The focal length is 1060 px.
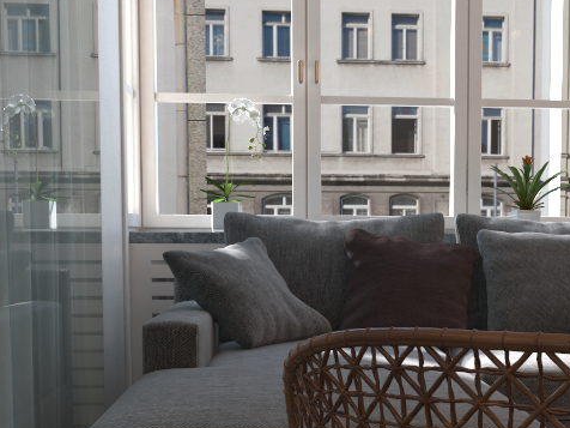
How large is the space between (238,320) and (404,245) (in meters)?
0.75

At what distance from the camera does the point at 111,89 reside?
386 cm

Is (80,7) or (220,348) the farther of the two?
(220,348)

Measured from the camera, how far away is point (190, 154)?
202 feet

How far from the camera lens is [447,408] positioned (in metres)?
2.20

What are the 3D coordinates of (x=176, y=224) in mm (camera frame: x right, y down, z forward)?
(-449, 50, 4532)

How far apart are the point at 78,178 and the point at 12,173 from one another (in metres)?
0.76

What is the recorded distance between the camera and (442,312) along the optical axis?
3624 mm

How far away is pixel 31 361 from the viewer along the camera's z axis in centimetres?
257

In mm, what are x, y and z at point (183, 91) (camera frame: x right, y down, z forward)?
(-5609, -6798, 61749)

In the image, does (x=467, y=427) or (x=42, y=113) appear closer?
(x=467, y=427)

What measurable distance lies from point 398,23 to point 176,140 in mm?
14120

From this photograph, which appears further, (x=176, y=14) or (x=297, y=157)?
(x=176, y=14)

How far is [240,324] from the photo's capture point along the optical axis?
3.37 meters

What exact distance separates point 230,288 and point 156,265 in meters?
0.84

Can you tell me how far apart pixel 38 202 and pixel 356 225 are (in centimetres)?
153

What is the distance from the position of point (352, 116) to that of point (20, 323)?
58.2 meters

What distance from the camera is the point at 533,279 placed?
3693 mm

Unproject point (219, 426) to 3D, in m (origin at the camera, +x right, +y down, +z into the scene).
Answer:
(-0.13, 0.42, 2.09)

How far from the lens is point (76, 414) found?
3083 mm

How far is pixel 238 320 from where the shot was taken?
11.1 ft

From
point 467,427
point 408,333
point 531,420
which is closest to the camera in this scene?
point 531,420

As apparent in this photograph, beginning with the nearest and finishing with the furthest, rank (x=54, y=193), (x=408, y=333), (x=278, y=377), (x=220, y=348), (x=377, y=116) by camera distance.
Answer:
(x=408, y=333), (x=278, y=377), (x=54, y=193), (x=220, y=348), (x=377, y=116)
